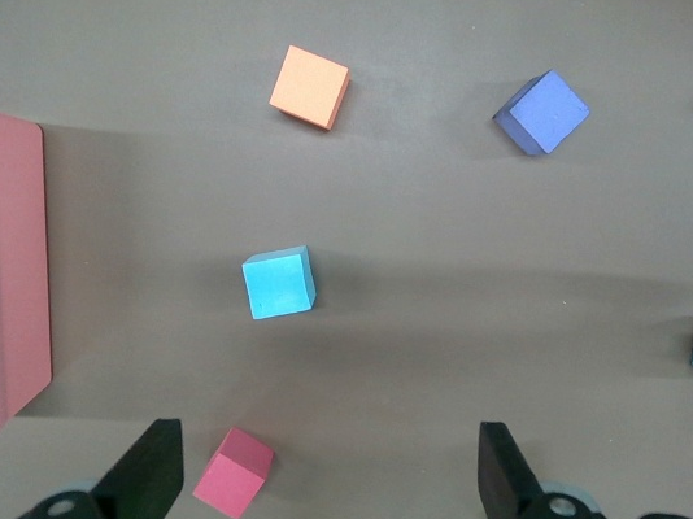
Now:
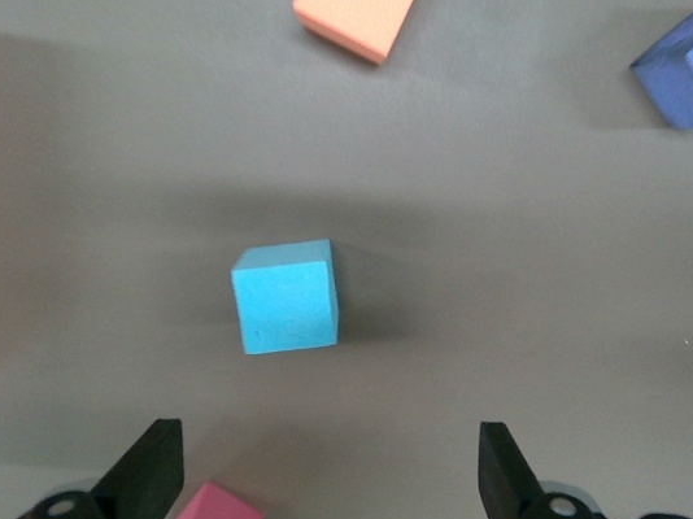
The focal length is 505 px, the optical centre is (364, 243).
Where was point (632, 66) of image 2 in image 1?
[493, 118]
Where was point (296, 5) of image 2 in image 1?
[271, 102]
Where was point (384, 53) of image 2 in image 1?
[327, 126]
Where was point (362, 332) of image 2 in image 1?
[334, 309]
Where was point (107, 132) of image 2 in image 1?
[160, 186]
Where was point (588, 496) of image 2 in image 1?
[512, 425]
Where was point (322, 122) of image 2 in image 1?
[296, 169]
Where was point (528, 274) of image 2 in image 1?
[444, 260]
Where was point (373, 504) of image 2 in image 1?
[353, 439]
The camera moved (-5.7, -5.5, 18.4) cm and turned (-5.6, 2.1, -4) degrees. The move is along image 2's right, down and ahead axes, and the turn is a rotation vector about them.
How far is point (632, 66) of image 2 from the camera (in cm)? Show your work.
In image 1: (493, 118)
Lens distortion: small
Corrected for the turn = (493, 118) rotated by (5.6, -2.1, 4) degrees = (487, 75)
Parallax in x = 487 - 632 = -145 px
Pixels from centre = 487 - 364 = 123 px
Depth = (focal length * move right - pixels from centre * move ahead) / parallax = (505 * (-5.7) - 123 * 18.4) / (-145) = (-2878.5 - 2263.2) / (-145) = -5141.7 / (-145) = 35.5 cm
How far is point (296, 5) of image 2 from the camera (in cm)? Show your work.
In image 1: (271, 102)
Lens distortion: small
Corrected for the turn = (271, 102) rotated by (5.6, -2.1, 4) degrees = (261, 39)
Parallax in x = 261 - 296 = -35 px
Pixels from centre = 261 - 364 = -103 px
Depth = (focal length * move right - pixels from centre * move ahead) / parallax = (505 * (-5.7) - (-103) * 18.4) / (-35) = (-2878.5 - (-1895.2)) / (-35) = -983.3 / (-35) = 28.1 cm
